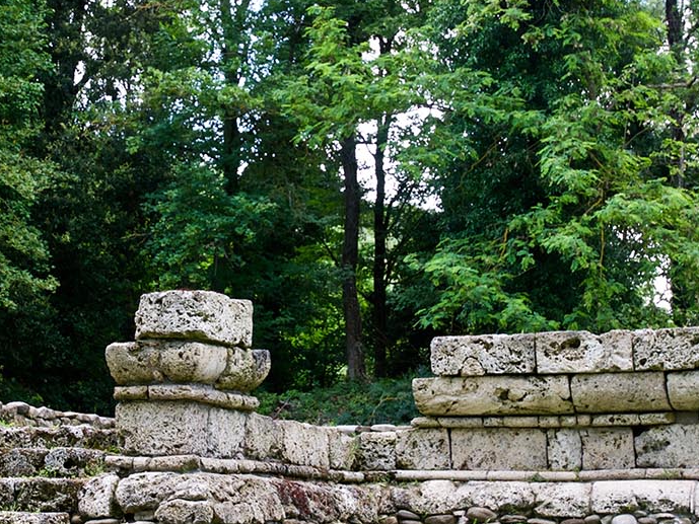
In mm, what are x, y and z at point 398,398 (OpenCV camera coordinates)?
(784, 2253, 18486)

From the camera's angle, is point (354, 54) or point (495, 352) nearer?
point (495, 352)

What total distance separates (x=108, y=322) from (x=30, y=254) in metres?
2.95

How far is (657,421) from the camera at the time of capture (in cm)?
888

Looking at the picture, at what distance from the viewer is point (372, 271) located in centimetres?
2442

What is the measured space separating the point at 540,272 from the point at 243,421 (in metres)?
10.0

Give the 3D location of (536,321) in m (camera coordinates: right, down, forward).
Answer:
(2.48, 0.79, 15.13)

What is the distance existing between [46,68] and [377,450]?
13.6m

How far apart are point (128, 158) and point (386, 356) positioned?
264 inches

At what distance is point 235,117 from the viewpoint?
2227cm

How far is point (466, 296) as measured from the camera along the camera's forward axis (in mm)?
16101

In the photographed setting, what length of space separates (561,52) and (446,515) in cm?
1030

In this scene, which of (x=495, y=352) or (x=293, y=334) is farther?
(x=293, y=334)

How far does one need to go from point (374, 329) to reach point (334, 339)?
1784 mm

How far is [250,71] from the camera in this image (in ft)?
73.5

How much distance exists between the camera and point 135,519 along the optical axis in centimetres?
702

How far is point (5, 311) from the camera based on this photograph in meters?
20.5

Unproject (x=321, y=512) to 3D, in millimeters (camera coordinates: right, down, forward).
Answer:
(-223, 1891, 8455)

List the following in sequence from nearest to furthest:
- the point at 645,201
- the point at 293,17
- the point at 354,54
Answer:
the point at 645,201, the point at 354,54, the point at 293,17

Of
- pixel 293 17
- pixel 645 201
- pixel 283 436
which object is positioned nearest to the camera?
pixel 283 436

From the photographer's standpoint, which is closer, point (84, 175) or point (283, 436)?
point (283, 436)

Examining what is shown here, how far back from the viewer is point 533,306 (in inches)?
668

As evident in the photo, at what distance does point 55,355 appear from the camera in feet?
69.0
